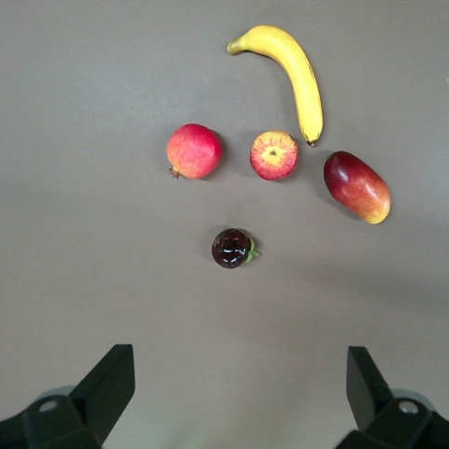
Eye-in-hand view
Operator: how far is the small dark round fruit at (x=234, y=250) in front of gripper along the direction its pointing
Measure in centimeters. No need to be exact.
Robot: 39 cm
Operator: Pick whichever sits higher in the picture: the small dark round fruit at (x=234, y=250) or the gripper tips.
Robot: the small dark round fruit at (x=234, y=250)
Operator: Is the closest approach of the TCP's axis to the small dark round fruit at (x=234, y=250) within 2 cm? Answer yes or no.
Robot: no
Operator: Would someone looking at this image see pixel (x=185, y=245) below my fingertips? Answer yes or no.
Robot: no
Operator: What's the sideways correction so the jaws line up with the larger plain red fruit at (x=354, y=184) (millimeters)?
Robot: right: 140 mm
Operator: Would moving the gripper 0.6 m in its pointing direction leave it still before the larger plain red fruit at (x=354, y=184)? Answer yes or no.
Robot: no
